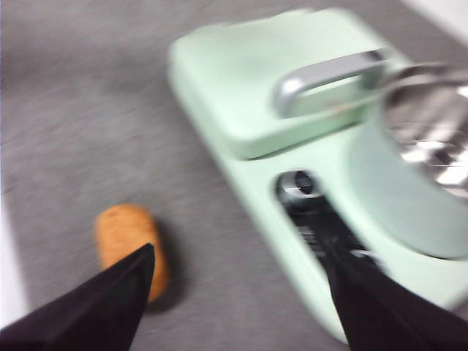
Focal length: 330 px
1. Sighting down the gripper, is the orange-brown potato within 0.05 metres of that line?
no
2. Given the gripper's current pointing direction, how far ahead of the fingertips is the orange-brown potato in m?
about 0.141 metres
